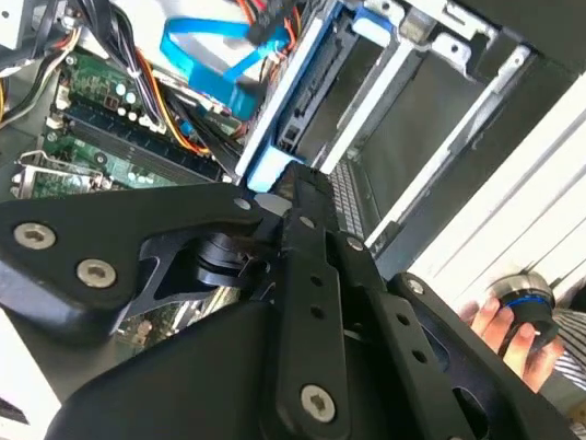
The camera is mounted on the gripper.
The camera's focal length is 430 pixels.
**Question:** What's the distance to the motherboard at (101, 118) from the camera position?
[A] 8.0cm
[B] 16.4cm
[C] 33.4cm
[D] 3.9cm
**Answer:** C

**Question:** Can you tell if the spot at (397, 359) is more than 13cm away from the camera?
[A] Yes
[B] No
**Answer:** B

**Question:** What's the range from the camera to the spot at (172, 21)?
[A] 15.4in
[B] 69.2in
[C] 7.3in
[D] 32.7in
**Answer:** C

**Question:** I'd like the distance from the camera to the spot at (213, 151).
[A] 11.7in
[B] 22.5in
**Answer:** A

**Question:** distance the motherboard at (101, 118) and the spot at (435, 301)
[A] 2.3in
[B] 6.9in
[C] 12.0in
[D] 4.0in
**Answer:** C

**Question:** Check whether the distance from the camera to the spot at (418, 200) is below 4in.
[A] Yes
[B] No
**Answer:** B

